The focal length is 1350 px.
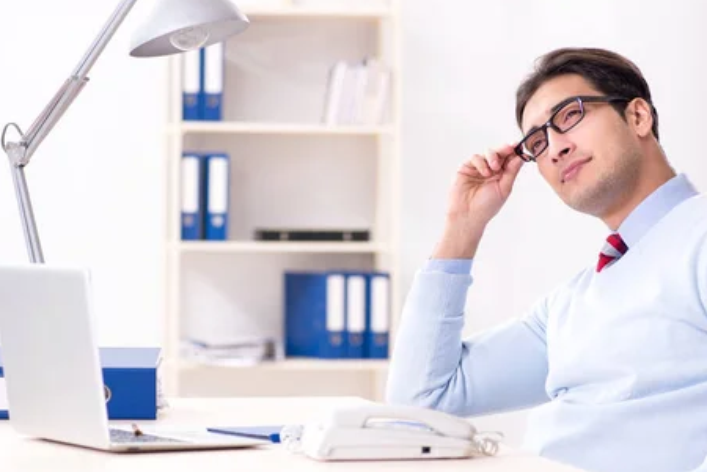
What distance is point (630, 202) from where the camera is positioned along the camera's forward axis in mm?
2031

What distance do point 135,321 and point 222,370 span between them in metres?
0.34

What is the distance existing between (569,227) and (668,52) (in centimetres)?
72

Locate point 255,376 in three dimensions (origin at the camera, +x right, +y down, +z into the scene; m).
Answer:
(-0.33, 0.48, 4.57)

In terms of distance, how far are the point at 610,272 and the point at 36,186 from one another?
2.92 m

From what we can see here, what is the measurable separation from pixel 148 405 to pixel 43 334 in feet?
1.38

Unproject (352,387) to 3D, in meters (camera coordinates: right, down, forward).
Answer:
(0.00, 0.52, 4.59)

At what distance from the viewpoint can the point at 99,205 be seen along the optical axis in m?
4.53

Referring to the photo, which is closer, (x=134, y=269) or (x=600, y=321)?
(x=600, y=321)

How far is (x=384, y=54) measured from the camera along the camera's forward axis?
447 centimetres

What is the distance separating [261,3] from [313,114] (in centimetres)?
40

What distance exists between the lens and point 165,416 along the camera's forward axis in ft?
6.87

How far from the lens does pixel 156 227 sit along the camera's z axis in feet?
15.0

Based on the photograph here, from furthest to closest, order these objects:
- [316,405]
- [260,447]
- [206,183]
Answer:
[206,183]
[316,405]
[260,447]

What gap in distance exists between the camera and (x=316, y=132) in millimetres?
4210

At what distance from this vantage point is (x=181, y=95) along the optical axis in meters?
4.18

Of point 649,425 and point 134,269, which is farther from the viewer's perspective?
point 134,269

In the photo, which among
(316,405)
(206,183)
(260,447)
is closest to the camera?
(260,447)

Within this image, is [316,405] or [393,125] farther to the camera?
[393,125]

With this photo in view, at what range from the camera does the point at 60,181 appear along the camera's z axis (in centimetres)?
451

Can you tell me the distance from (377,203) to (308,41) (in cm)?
59

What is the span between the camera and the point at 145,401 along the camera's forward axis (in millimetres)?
2025

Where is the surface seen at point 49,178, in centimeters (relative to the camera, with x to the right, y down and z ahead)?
(-101, -19, 451)
